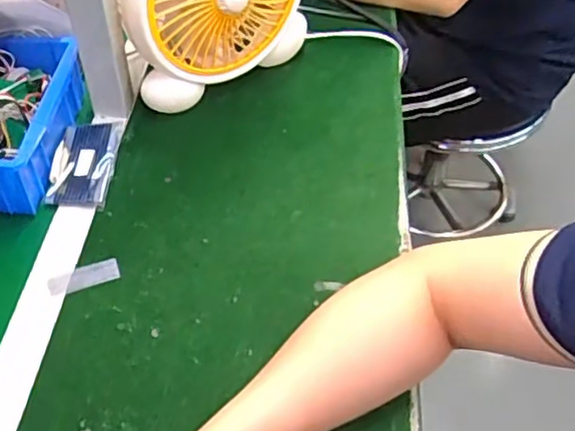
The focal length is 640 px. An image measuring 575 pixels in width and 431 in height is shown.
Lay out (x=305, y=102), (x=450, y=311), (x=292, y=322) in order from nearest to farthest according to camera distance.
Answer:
(x=450, y=311) < (x=292, y=322) < (x=305, y=102)

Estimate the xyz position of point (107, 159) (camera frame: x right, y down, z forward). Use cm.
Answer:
(-18.9, -5.9, 64.6)

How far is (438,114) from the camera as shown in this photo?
1.112 meters

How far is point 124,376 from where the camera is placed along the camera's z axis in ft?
1.692

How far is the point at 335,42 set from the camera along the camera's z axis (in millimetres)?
792

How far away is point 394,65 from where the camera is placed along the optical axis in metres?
0.771

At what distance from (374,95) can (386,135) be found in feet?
0.195

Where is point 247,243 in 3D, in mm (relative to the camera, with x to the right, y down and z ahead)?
(-40, 25, 606)

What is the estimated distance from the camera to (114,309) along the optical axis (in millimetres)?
555

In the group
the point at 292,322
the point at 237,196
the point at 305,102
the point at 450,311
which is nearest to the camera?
the point at 450,311

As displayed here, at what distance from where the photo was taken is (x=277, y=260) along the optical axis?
596mm

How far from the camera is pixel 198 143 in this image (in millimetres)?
677

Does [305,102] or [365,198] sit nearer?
[365,198]

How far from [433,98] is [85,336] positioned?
29.58 inches

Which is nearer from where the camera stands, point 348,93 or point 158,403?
point 158,403

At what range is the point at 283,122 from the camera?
704 mm

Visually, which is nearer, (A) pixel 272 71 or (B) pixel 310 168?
(B) pixel 310 168

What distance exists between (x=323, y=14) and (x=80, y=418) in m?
0.558

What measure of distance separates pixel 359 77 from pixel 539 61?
0.456m

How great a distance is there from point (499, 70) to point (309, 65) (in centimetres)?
44.2

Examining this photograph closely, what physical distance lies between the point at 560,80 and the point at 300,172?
637 mm

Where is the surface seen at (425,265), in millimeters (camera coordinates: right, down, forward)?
(96, 35, 502)

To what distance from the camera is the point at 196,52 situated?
0.759 m
